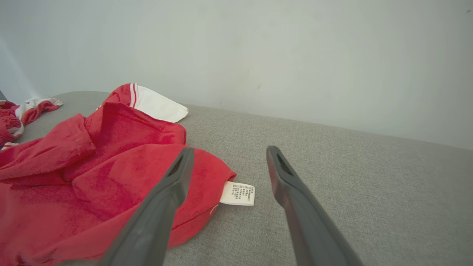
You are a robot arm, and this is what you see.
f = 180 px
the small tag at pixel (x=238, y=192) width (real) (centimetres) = 3.2
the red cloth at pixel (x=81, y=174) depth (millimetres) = 177
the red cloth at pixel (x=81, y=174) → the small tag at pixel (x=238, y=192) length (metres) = 0.162
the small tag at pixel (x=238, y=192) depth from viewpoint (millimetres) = 181
